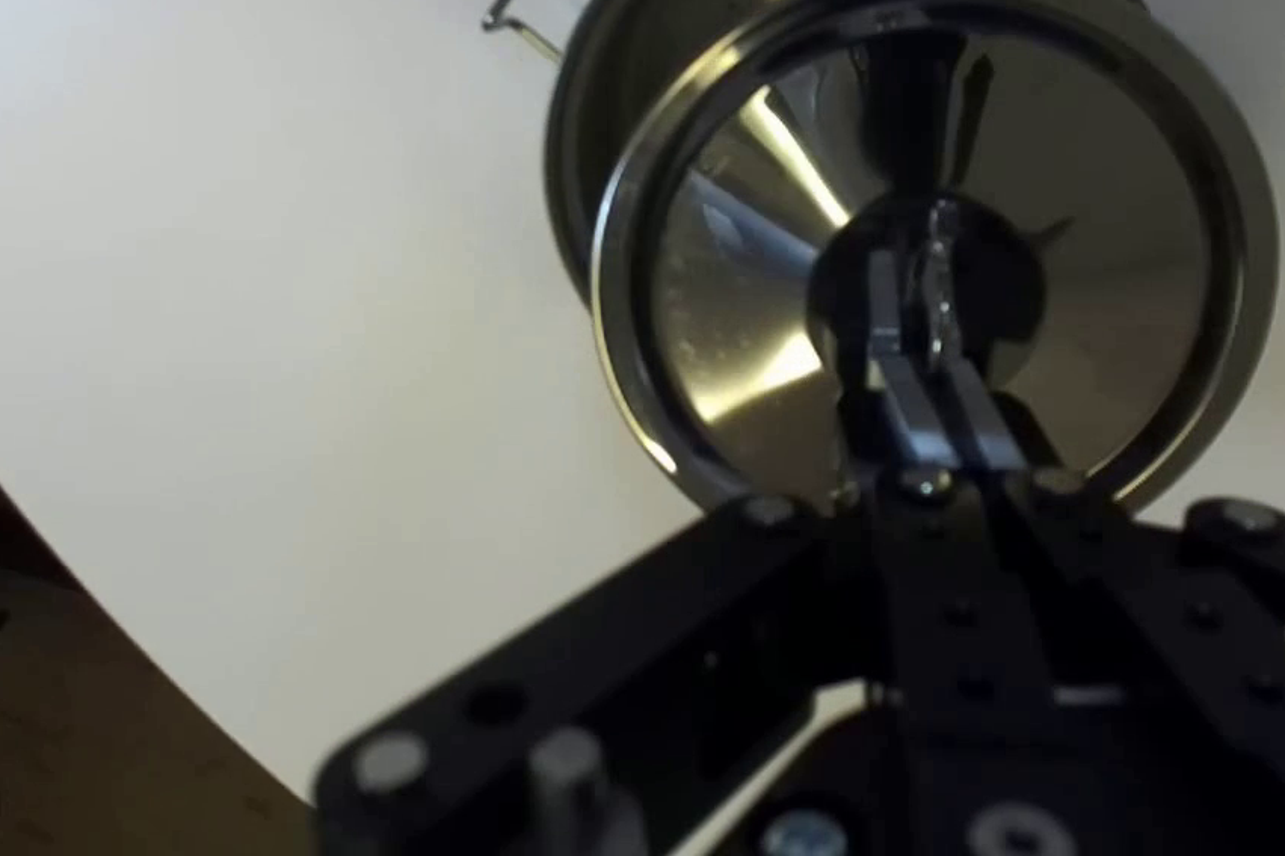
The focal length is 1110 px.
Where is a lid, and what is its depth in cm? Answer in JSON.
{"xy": [953, 80], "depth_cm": 16.6}
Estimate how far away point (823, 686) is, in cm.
12.7
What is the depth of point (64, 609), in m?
1.257
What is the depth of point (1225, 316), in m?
0.177
